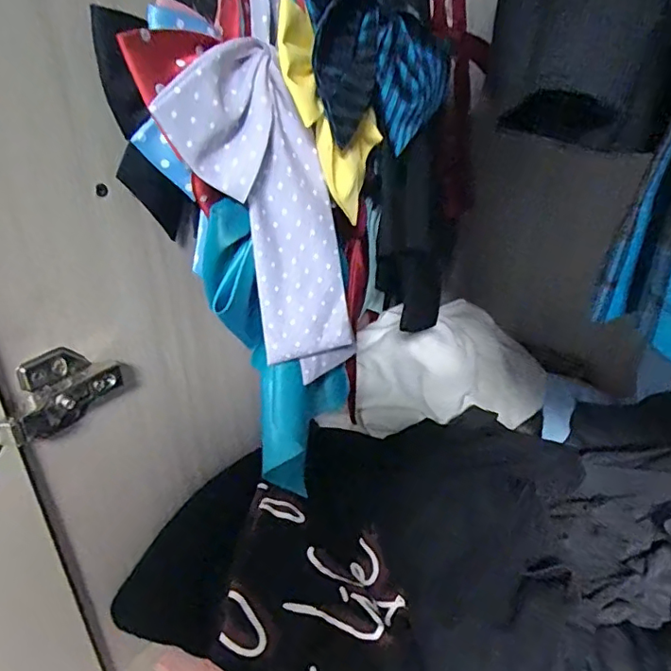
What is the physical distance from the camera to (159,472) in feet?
1.457

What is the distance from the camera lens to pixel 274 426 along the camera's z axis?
0.400 m

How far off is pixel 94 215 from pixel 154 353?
112 mm

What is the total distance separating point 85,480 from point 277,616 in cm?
16.5

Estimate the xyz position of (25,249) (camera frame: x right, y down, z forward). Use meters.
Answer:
(-0.174, -0.048, 0.316)

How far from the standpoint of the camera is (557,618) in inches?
14.52

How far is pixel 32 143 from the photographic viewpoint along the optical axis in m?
0.307

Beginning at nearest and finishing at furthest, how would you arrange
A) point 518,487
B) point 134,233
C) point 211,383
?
point 134,233 → point 518,487 → point 211,383

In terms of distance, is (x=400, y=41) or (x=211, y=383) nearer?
(x=400, y=41)

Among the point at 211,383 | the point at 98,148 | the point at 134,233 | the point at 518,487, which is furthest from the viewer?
the point at 211,383

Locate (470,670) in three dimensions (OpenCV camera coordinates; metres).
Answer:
(0.087, 0.215, 0.362)

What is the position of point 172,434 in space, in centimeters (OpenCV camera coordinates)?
(-12.9, 7.8, 44.7)

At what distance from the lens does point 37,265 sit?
1.062ft

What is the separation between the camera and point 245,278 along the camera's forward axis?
335 millimetres

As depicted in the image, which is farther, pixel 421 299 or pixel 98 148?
pixel 421 299

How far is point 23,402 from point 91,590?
0.576 ft

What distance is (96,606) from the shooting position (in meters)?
0.425

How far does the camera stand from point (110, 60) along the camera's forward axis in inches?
12.40

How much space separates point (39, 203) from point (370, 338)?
1.183 ft

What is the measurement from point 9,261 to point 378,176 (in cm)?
24.7

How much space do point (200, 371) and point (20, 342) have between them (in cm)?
15.3

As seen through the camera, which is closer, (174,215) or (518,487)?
(174,215)

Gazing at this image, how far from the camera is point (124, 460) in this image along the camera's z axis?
41.4cm
